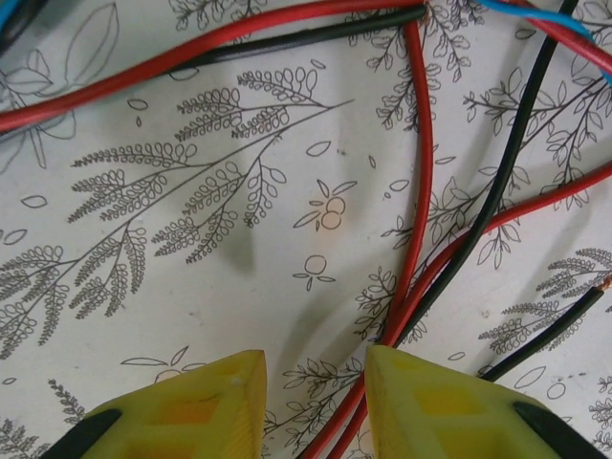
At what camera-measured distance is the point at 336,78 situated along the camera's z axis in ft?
0.30

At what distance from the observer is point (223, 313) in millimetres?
101

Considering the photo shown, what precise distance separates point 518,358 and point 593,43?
0.09 meters

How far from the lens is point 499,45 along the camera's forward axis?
9.5cm

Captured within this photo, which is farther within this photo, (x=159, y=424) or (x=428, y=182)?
(x=428, y=182)

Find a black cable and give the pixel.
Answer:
(497, 182)

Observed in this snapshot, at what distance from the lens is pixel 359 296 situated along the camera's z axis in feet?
0.34

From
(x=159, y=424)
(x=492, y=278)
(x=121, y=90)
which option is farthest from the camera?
(x=492, y=278)

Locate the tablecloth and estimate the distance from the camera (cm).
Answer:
[191, 239], 9.6 cm

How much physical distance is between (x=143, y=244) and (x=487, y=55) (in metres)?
0.10

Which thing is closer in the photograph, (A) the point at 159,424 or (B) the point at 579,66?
(A) the point at 159,424

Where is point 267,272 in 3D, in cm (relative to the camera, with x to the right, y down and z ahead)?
(-1.1, 1.1, 10.0)

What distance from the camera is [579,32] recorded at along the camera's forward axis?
9.2 centimetres

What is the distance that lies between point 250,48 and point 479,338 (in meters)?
0.10

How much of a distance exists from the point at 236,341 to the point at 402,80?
82 mm

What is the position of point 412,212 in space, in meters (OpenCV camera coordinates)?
(0.028, -0.005, 0.101)

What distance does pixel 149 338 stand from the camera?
100 millimetres

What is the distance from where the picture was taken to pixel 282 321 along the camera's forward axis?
10.3 cm

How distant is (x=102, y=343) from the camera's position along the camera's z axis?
0.10 metres
